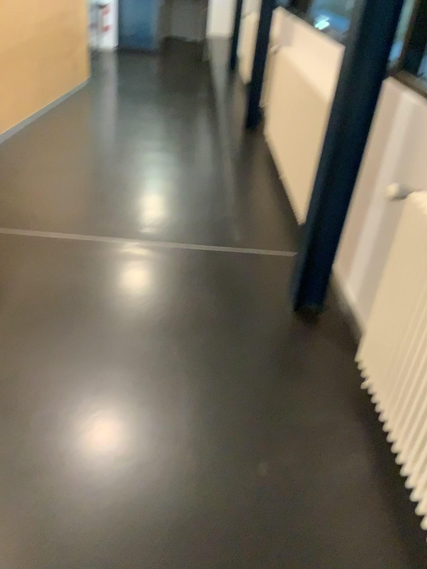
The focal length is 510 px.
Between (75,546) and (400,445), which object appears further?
(400,445)

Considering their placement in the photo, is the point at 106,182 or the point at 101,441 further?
the point at 106,182

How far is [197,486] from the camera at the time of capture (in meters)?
1.65

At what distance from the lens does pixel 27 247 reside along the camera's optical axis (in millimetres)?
2857

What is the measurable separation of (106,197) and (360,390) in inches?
92.0

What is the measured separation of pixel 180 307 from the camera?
2512 mm

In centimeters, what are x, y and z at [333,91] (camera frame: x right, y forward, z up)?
(49, 205, 78)

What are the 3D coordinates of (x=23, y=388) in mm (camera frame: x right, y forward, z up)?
(-728, 1939, -397)

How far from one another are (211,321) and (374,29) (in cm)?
140

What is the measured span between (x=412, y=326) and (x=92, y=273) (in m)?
1.68

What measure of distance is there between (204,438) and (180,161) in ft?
10.6

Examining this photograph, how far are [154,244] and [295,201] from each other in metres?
0.90

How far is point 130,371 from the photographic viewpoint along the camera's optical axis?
2.08 metres

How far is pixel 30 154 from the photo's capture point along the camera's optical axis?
445 cm

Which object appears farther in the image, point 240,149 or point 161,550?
point 240,149

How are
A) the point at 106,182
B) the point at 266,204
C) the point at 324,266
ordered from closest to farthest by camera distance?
the point at 324,266, the point at 266,204, the point at 106,182

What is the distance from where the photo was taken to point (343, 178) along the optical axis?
2.25 meters

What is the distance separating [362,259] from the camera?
2302 mm

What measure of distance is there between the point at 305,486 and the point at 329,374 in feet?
1.96

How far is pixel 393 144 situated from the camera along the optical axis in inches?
80.5

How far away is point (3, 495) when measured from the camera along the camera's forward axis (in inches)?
61.5

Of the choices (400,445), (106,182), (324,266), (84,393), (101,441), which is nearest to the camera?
(400,445)

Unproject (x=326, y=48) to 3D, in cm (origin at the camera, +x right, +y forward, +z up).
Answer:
(71, 317, 147)
